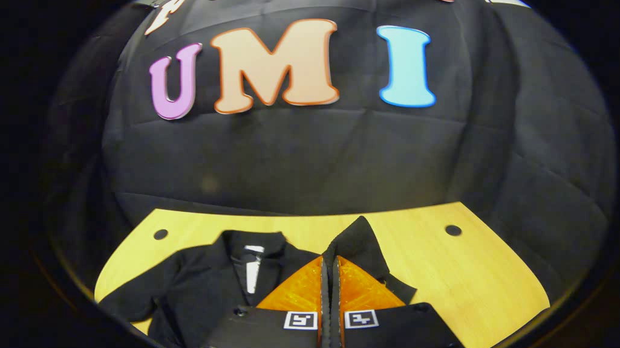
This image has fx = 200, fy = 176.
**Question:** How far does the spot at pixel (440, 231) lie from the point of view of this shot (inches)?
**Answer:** 16.6

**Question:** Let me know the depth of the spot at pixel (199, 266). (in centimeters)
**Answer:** 31.4

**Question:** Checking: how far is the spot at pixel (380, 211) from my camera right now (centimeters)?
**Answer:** 58.3

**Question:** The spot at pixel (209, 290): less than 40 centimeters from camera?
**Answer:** yes

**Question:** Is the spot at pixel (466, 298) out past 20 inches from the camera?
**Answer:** no

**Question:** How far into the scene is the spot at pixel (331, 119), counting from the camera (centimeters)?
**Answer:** 51.2

